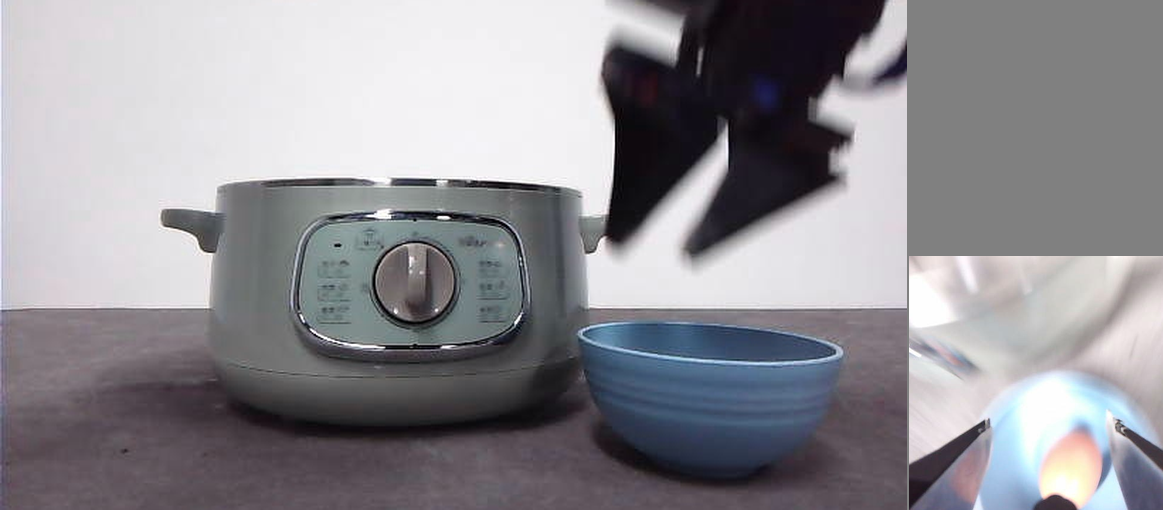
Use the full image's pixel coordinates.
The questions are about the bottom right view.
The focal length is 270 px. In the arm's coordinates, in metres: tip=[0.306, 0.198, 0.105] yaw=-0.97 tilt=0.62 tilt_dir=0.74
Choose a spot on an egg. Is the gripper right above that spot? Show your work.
Egg: at (1070, 467)
Spot straight below the gripper: (1058, 429)
Offset right in the image ≈ 0.009 m
Offset up in the image ≈ -0.024 m
Image right, in the arm's axes = (cos(yaw), sin(yaw)) = (cos(-0.97), sin(-0.97)) = (0.565, -0.825)
Image up, in the arm's axes = (-sin(yaw), cos(yaw)) = (0.825, 0.565)
Move = offset right × image right + offset up × image up = 0.009 × (0.565, -0.825) + (-0.024) × (0.825, 0.565) = (-0.015, -0.021) m
Goal = tip + move = (0.306, 0.198) + (-0.015, -0.021) = (0.291, 0.177) m
Length of the move = √((-0.015)² + (-0.021)²) = 0.026 m
Lined up (within 0.02 m)? 0.026 ≥ 0.02, so no
